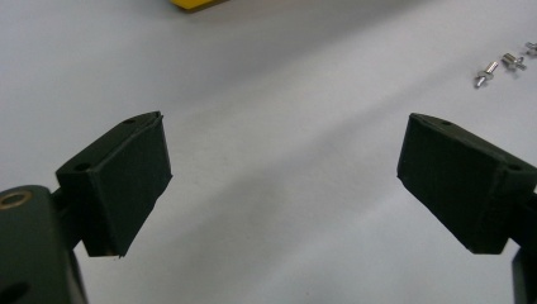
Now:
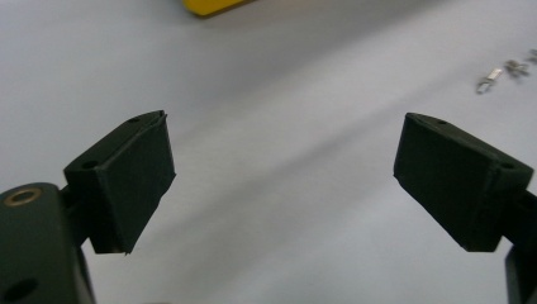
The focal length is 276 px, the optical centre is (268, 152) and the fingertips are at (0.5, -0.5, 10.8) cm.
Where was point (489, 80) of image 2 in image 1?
[486, 74]
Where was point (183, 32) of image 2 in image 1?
[167, 27]
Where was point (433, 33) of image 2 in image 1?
[428, 28]
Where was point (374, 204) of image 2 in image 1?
[374, 204]
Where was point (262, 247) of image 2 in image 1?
[256, 251]
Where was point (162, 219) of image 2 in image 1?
[154, 220]
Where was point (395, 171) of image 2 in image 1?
[399, 172]
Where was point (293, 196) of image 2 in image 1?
[286, 197]
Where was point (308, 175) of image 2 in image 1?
[302, 174]
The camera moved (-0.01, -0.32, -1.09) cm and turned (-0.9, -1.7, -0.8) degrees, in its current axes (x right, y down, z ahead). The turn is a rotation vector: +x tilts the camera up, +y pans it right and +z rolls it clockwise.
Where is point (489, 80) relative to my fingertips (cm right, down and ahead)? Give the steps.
In image 1: (486, 74)
Lens distortion: small
Without the rotation = (486, 74) rotated by (0.9, 1.7, 0.8) degrees = (502, 71)
Disparity in x = 502 - 489 = 13 px
Pixels from centre = 502 - 268 = 234 px
Depth = (focal length * move right - pixels from centre * move ahead) / disparity = (276 * (-0.01) - 234 * (-1.09)) / 13 = (-2.76 - (-255.06)) / 13 = 252.3 / 13 = 19.4 cm
Right of the camera: about 15.7 cm
Down from the camera: about -5.1 cm
Offset = (right, down, depth) - fingertips = (15.7, -5.1, 19.4) - (0.5, -0.5, 10.8) = (15.2, -4.6, 8.6) cm
Between the fingers? no
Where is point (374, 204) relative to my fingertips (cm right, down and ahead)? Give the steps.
In image 1: (374, 204)
Lens distortion: small
Without the rotation = (374, 204) rotated by (0.9, 1.7, 0.8) degrees = (382, 202)
Disparity in x = 382 - 374 = 8 px, too small to triangulate
Estimated depth: about 15.8 cm
Right of the camera = (x - centre x) * depth / focal length = (374 - 268) * 15.8 / 276 = 6.1 cm
Down from the camera = (y - centre y) * depth / focal length = (204 - 152) * 15.8 / 276 = 3.0 cm
Offset = (right, down, depth) - fingertips = (6.1, 3.0, 15.8) - (0.5, -0.5, 10.8) = (5.6, 3.5, 5.0) cm
Between the fingers? no
